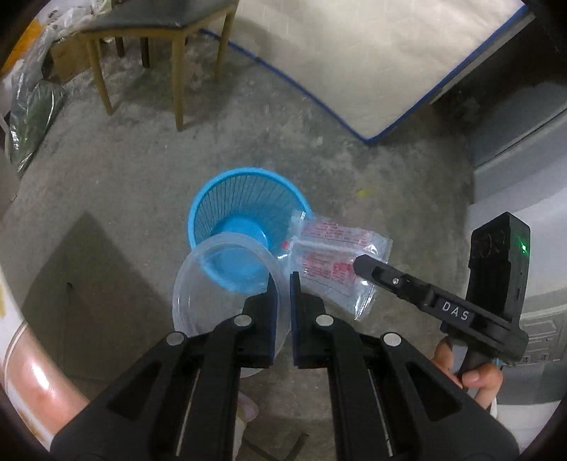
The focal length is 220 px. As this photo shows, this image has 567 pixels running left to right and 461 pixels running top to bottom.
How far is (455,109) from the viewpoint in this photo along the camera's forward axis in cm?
198.7

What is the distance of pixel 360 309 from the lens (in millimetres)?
164

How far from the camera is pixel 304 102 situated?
870mm

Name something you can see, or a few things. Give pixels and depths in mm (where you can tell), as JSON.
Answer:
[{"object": "clear plastic cup", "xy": [220, 294]}, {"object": "wooden chair", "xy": [162, 16]}, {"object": "bag", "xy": [333, 262], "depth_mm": 187}, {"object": "grey cabinet", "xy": [525, 177]}, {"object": "blue slatted waste basket", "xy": [245, 213], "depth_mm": 613}]

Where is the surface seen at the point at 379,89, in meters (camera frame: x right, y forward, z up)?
(0.371, 0.681, 0.539)

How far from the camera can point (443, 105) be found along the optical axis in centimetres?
174.0

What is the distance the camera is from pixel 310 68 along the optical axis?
77.0cm

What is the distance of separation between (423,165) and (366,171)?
541 millimetres

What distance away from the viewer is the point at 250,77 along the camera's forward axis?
81.5 centimetres

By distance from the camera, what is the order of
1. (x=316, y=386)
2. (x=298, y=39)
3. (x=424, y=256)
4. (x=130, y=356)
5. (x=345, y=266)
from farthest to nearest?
(x=424, y=256), (x=298, y=39), (x=316, y=386), (x=130, y=356), (x=345, y=266)

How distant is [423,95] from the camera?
58.4 cm

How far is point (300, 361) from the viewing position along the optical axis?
0.221 ft

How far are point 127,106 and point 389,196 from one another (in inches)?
46.04

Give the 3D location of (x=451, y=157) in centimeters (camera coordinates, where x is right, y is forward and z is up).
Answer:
(136.2, 133.3, 56.2)

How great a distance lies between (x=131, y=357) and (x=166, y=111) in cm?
82.9

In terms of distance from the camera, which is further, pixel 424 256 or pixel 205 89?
pixel 424 256

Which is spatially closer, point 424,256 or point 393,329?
point 393,329

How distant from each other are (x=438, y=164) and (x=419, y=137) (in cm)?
23.1
